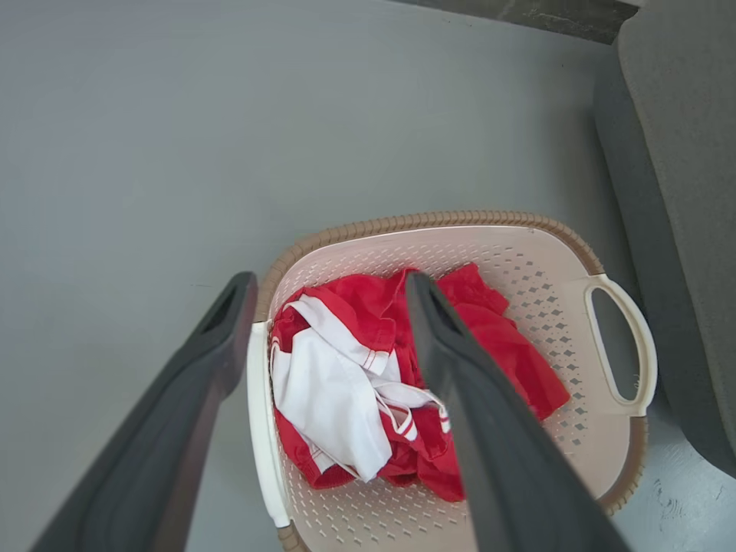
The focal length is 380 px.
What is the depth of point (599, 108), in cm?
46.3
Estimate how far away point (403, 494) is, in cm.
31.1
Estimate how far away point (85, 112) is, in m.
0.369
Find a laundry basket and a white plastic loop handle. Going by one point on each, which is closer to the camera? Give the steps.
Laundry basket: at (535, 259), depth: about 31.8 cm
White plastic loop handle: at (630, 407), depth: about 27.6 cm
Compare the depths: 27.6 < 31.8
Closer: white plastic loop handle
